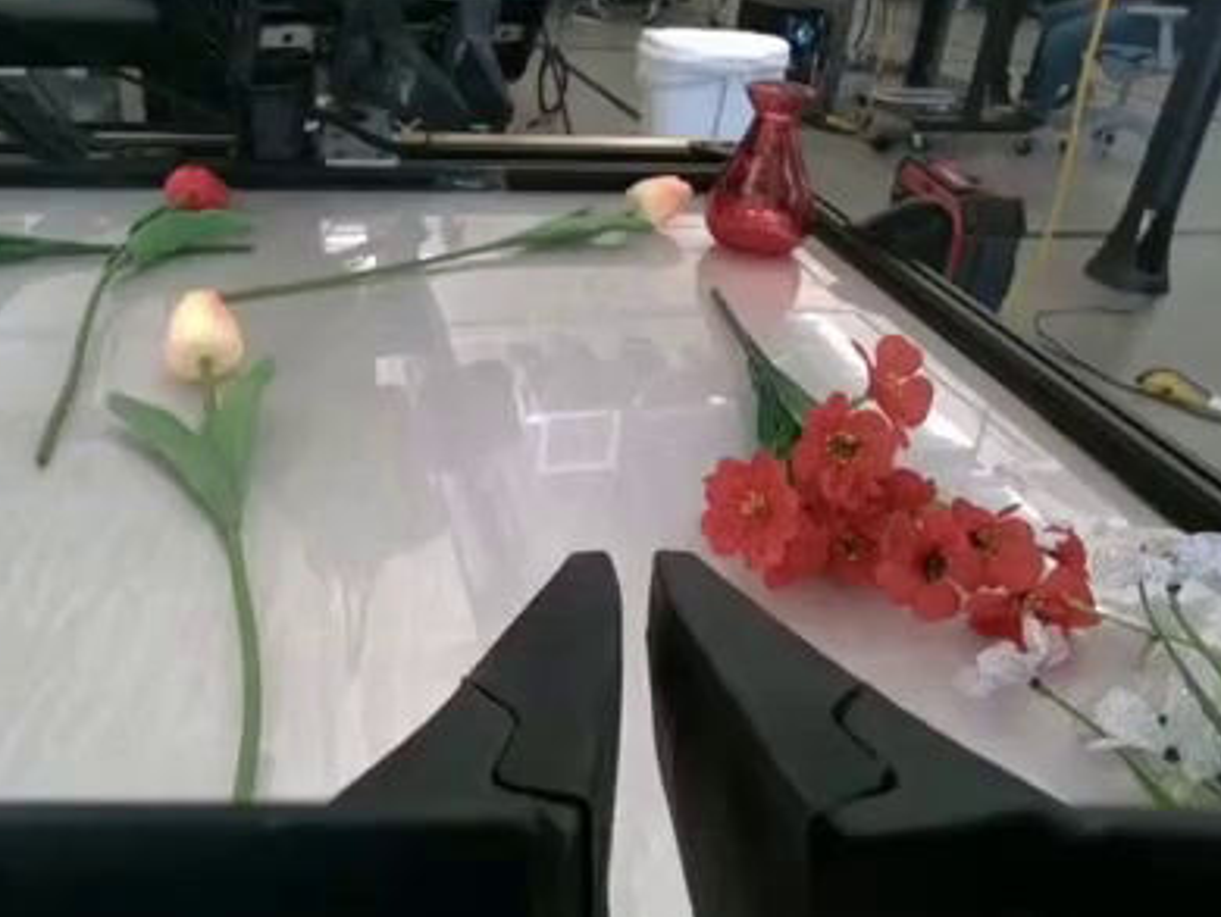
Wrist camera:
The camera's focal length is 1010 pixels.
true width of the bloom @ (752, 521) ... 1.4in
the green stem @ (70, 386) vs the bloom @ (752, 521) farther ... the green stem
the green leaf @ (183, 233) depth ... 23.1in
